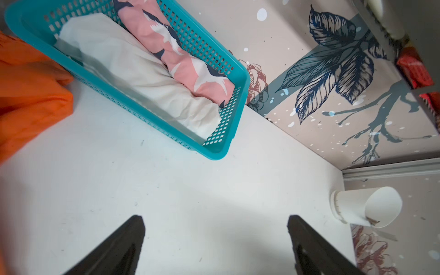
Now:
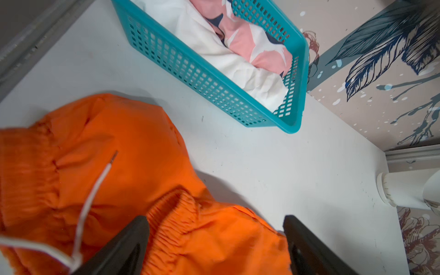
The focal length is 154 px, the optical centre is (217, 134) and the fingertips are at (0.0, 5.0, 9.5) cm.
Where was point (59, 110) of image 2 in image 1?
out of view
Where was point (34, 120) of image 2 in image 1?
out of view
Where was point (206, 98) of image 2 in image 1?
[147, 123]
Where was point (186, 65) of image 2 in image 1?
[111, 99]
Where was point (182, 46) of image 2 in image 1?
[101, 85]
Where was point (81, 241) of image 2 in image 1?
out of view
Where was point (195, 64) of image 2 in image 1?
[116, 99]
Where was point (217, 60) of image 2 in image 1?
[154, 91]
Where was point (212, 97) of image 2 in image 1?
[149, 124]
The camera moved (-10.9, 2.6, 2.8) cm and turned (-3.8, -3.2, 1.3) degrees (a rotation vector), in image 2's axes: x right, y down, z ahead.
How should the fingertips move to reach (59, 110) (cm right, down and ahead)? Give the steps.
Same point in image 1: out of view, so can't triangulate
Estimated depth ~ 18.7 cm
Right of the camera ~ -19.3 cm
Down from the camera ~ -2.8 cm
From the fingertips = (right, down, depth) - fingertips = (-19.3, -2.8, 18.7) - (0.0, 5.0, 9.5) = (-19.3, -7.8, 9.2) cm
Would the fingertips close on that exact spot? no
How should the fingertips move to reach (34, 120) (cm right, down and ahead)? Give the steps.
Same point in image 1: out of view, so can't triangulate
Estimated depth ~ 18.5 cm
Right of the camera = (x - centre x) * depth / focal length = (34 - 217) * 18.5 / 154 = -22.0 cm
Down from the camera = (y - centre y) * depth / focal length = (120 - 134) * 18.5 / 154 = -1.7 cm
From the fingertips = (right, down, depth) - fingertips = (-22.0, -1.7, 18.5) - (0.0, 5.0, 9.5) = (-22.0, -6.7, 9.0) cm
Would the fingertips close on that exact spot? no
